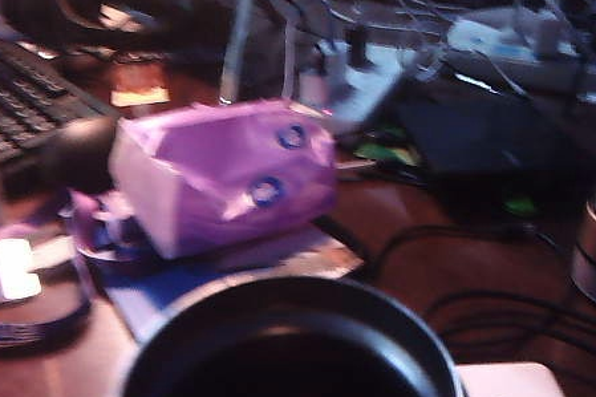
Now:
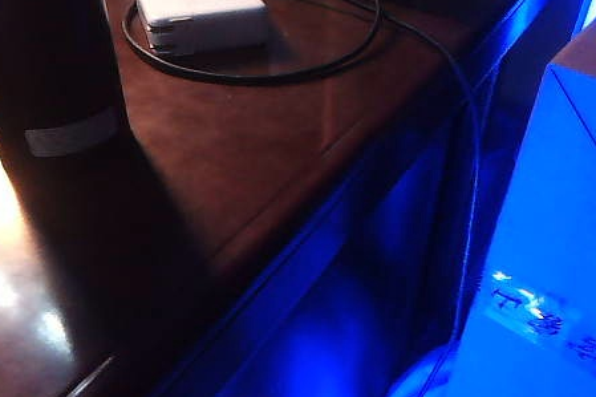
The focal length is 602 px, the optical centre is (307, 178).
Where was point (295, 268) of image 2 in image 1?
out of view
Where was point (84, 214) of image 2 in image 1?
out of view
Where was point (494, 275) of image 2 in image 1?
out of view
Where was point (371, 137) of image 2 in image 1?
out of view
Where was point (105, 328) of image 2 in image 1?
out of view
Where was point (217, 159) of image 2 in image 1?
out of view
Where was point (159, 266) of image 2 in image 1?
out of view
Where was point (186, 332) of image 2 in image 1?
out of view
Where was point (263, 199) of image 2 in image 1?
out of view
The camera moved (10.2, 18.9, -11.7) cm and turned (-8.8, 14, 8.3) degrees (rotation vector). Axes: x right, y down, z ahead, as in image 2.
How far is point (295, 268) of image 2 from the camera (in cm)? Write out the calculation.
Match in image 1: out of view, so can't triangulate
Depth ≈ 29.0 cm
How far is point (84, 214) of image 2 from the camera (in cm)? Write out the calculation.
Match in image 1: out of view, so can't triangulate
Depth ≈ 27.8 cm
